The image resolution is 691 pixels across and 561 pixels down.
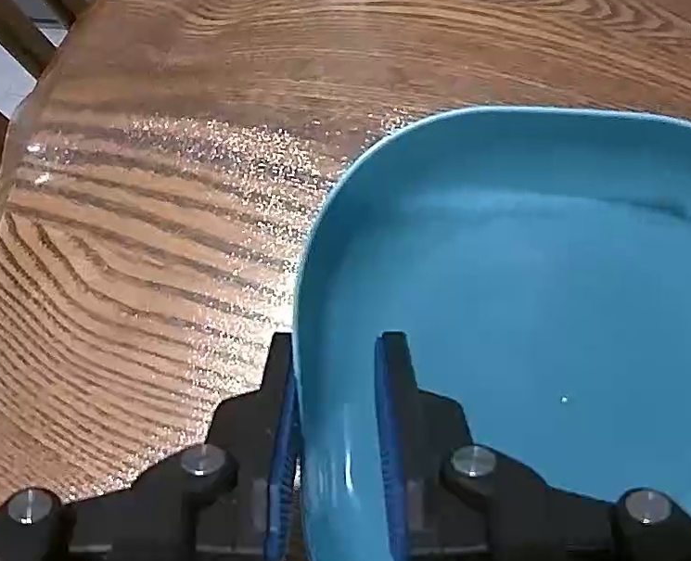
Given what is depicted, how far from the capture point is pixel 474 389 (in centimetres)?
13.2

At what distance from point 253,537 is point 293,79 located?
0.607ft

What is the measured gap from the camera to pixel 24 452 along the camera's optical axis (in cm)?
16.1

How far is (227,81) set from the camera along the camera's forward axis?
0.716 ft

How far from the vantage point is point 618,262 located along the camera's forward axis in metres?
0.132

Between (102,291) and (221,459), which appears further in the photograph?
(102,291)

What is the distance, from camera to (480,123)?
12.2 centimetres

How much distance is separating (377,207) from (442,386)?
0.045 m

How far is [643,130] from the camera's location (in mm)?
116

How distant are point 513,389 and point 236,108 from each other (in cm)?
14.9

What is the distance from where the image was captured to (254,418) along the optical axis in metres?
0.095

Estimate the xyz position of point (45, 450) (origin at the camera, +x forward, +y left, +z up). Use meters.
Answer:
(0.162, 0.097, -0.058)

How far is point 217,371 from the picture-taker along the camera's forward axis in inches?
6.72

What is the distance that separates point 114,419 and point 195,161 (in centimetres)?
9.7

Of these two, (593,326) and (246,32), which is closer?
(593,326)

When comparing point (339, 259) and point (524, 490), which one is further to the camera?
point (339, 259)

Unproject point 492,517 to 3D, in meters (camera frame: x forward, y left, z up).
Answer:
(0.071, -0.020, -0.033)

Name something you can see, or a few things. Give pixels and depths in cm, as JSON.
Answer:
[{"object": "blue square plate", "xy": [557, 288], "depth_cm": 13.4}]
